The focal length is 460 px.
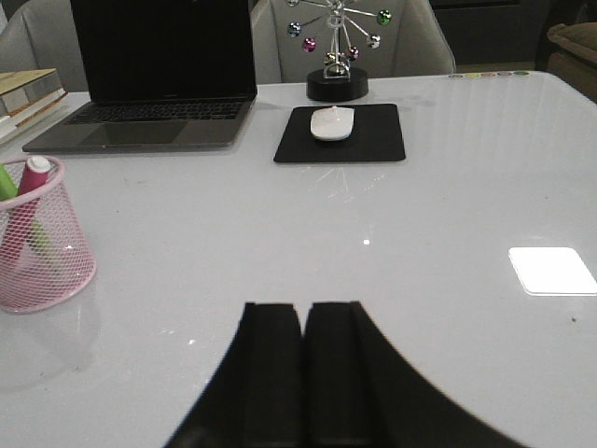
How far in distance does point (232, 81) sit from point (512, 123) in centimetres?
44.2

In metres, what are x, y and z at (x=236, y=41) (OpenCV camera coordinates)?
(-0.097, -0.282, 0.758)

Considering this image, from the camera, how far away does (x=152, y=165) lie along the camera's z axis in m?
0.592

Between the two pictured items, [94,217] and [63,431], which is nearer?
[63,431]

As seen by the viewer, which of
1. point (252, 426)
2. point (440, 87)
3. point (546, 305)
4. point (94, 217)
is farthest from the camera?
point (440, 87)

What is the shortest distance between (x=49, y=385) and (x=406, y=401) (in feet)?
1.006

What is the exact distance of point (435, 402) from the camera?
72 millimetres

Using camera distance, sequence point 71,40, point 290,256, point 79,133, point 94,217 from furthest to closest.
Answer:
point 71,40
point 79,133
point 94,217
point 290,256

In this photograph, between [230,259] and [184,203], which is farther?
[184,203]

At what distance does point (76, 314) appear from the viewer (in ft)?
1.193

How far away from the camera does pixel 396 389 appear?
7.5 centimetres

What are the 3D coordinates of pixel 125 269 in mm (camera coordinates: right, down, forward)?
(-150, 49, 408)

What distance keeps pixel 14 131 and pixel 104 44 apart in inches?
8.14

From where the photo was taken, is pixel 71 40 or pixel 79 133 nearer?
pixel 79 133

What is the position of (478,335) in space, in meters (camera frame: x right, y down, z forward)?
(0.125, 0.083, 0.315)

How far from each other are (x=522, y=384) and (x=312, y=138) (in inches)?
16.46

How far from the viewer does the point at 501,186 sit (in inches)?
19.03

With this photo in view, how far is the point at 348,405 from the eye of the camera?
0.259ft

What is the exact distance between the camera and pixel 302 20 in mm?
1000

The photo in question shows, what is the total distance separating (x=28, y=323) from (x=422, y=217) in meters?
0.349

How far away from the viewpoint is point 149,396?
29.3 cm

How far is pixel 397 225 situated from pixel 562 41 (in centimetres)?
134.7

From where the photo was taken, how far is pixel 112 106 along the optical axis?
0.785 meters
